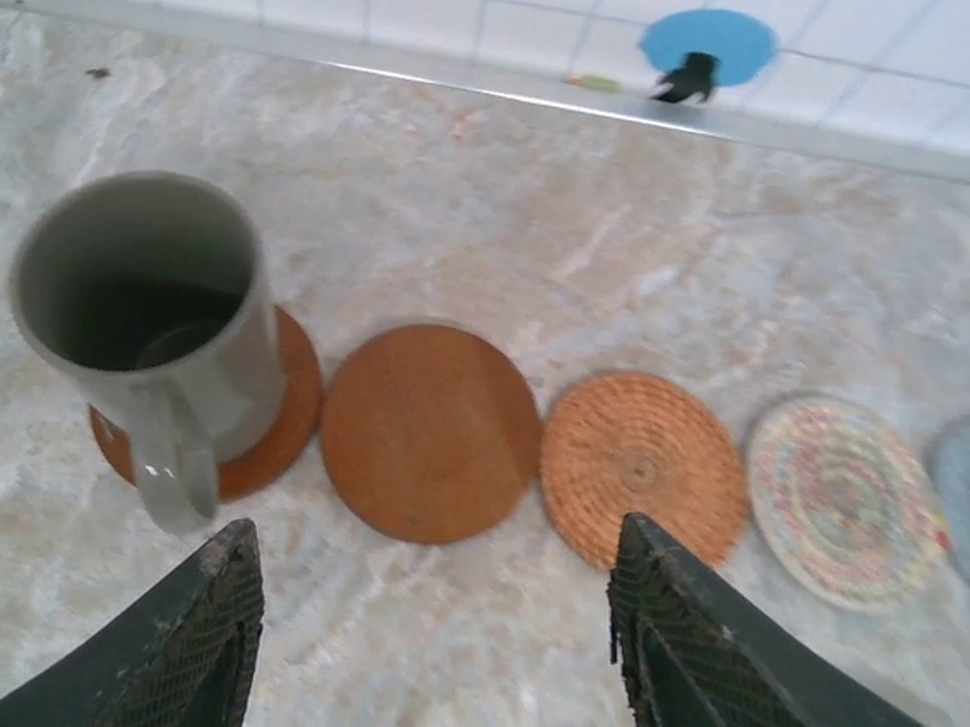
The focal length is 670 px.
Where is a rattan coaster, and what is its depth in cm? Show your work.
Location: (629, 447)
Opposite edges: (541, 474), (742, 465)
Apparent size = sqrt((742 - 541)**2 + (474 - 465)**2) = 201 px
True size ~ 10.6 cm
Depth = focal length * true size / apparent size = 670 * 10.6 / 201 = 35.3 cm
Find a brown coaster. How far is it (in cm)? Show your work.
Location: (431, 426)
Opposite edges: (321, 434), (539, 434)
Apparent size = 539 - 321 = 218 px
True size ~ 10.6 cm
Depth = focal length * true size / apparent size = 670 * 10.6 / 218 = 32.6 cm
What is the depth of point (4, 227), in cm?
35.9
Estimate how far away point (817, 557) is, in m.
0.319
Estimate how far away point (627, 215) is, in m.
0.410
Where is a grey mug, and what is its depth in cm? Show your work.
Location: (142, 296)
Opposite edges: (74, 190), (254, 443)
Apparent size = sqrt((254 - 74)**2 + (443 - 190)**2) = 310 px
True size ~ 12.9 cm
Depth = focal length * true size / apparent size = 670 * 12.9 / 310 = 27.9 cm
